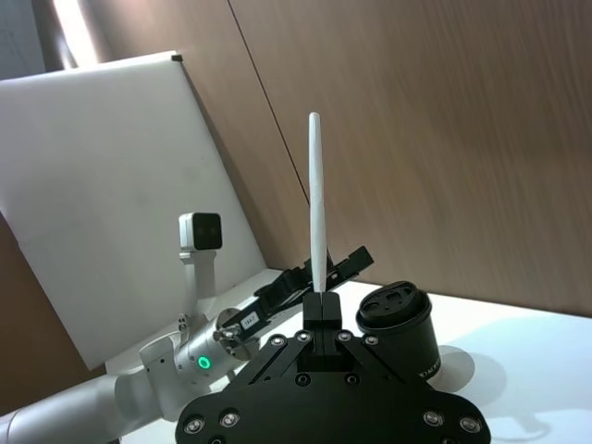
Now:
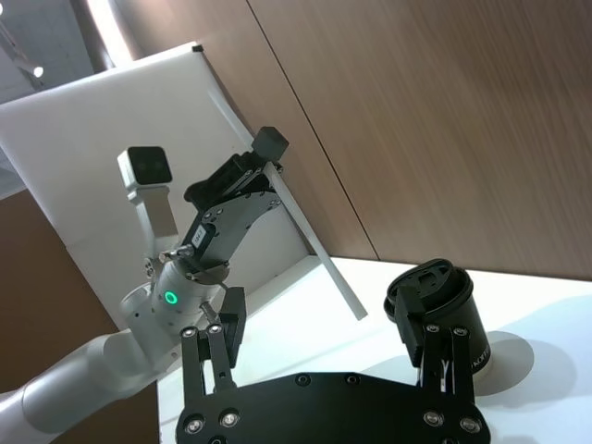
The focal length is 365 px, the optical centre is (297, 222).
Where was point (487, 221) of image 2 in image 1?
[440, 250]
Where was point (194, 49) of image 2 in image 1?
[173, 58]
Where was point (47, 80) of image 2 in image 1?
out of view
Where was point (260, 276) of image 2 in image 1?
[219, 285]
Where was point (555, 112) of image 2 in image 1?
[502, 168]
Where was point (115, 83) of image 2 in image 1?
[89, 81]
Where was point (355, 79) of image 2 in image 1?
[335, 113]
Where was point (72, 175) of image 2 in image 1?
[34, 169]
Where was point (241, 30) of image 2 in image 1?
[227, 50]
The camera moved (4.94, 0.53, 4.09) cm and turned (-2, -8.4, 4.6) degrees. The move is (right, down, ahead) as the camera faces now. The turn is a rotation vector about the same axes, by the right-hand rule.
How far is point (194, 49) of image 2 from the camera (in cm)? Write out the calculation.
In image 1: (173, 58)
Lens distortion: small
Without the rotation = (173, 58) rotated by (2, 8.4, -4.6) degrees = (216, 58)
Disparity in x = 216 - 194 = 22 px
Pixels from centre = 216 - 297 = -81 px
Depth = (focal length · move right - pixels from centre · move ahead) / disparity = (365 · 4.94 - (-81) · 4.09) / 22 = (1803.1 - (-331.29)) / 22 = 2134.39 / 22 = 97.0 cm
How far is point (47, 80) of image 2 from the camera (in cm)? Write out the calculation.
In image 1: out of view, so can't triangulate
Depth ≈ 324.0 cm
